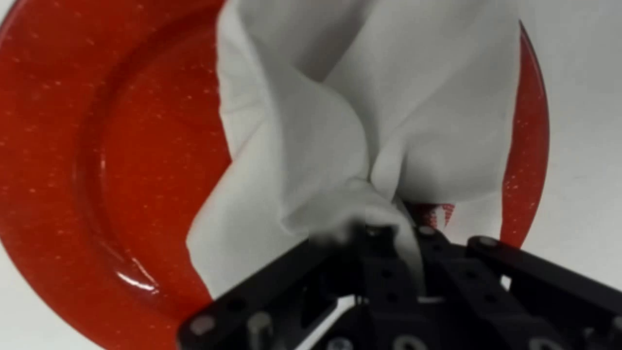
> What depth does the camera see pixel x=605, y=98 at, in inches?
Depth: 7.1 in.
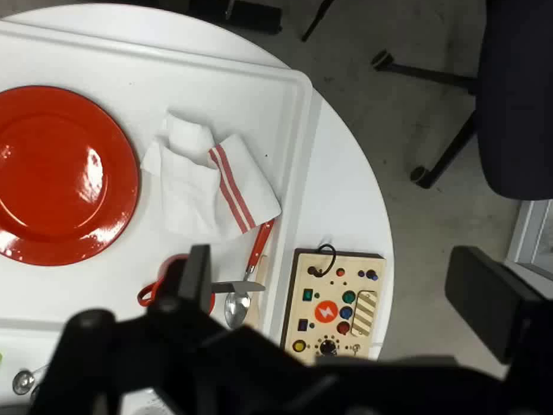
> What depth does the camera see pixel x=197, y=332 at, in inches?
Depth: 4.0 in.
